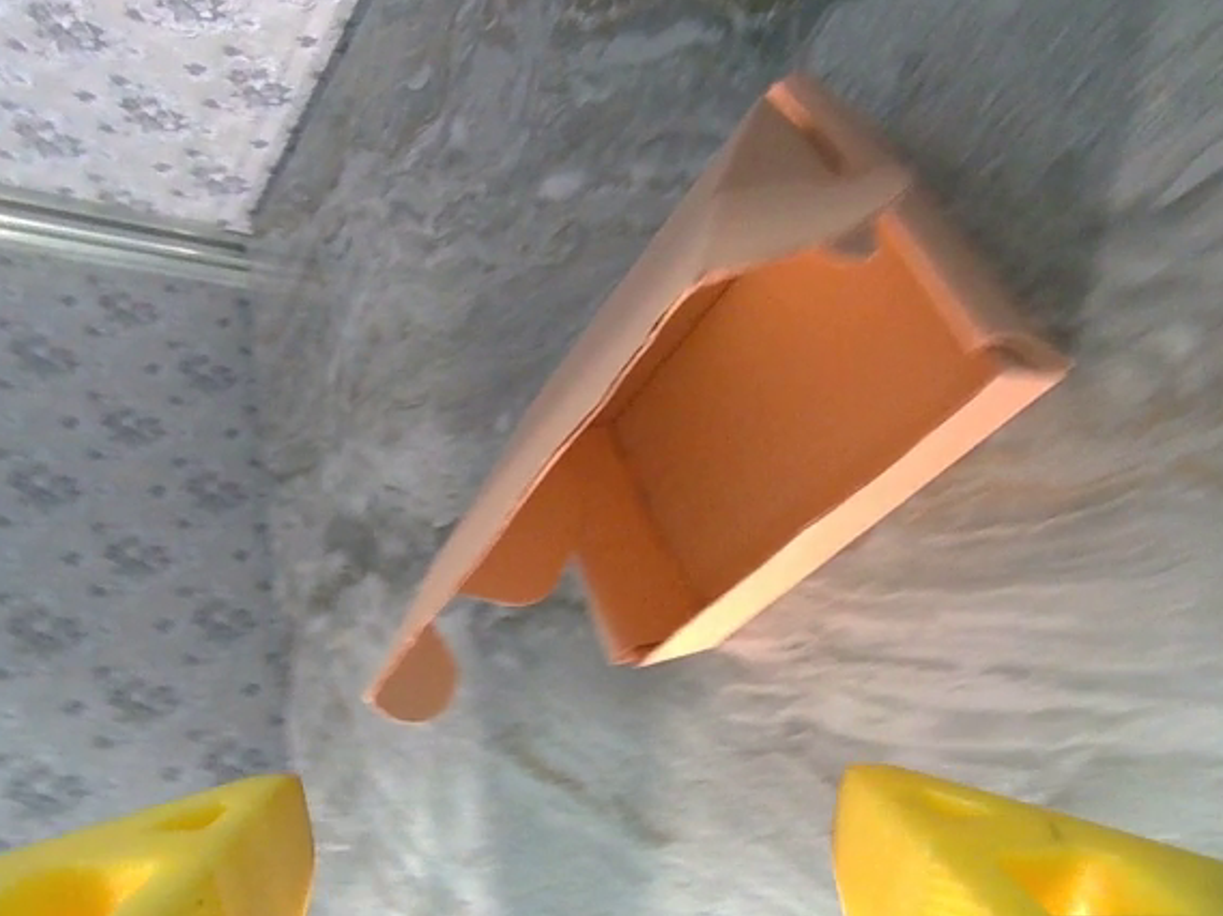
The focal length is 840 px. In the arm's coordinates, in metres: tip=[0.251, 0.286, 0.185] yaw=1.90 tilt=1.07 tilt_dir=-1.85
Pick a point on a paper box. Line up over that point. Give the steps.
Paper box: at (807, 349)
Where the gripper would land: (1190, 677)
Gap right in the image ~ -0.095 m
Gap up in the image ~ 0.094 m
Image right, in the arm's axes = (cos(yaw), sin(yaw)) = (cos(1.90), sin(1.90)) = (-0.323, 0.946)
Image up, in the arm's axes = (-sin(yaw), cos(yaw)) = (-0.946, -0.323)
Move = gap right * image right + gap up * image up = -0.095 * (-0.323, 0.946) + 0.094 * (-0.946, -0.323) = (-0.058, -0.120) m
Target = tip + move = (0.251, 0.286) + (-0.058, -0.120) = (0.193, 0.166) m
Length of the move = sqrt((-0.058)**2 + (-0.120)**2) = 0.133 m
Lined up before the move (within 0.02 m)? 0.133 >= 0.02, so no
